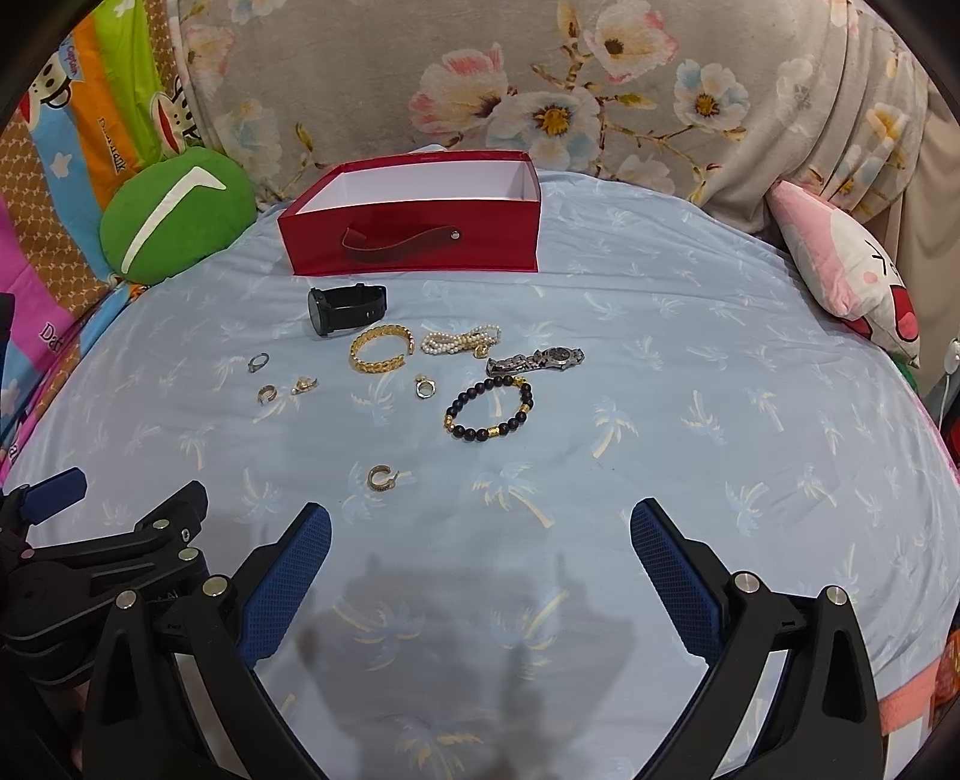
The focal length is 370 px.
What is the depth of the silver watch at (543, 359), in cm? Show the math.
Real size ≈ 8.5 cm
Edges: (486, 366), (584, 355)
Apparent size = √((584 - 486)² + (366 - 355)²) = 99 px
Distance = focal length × real size / apparent size = 370 × 8.5 / 99 = 31.8 cm
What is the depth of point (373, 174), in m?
0.538
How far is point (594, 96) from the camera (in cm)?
47.3
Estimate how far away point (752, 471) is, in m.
0.232
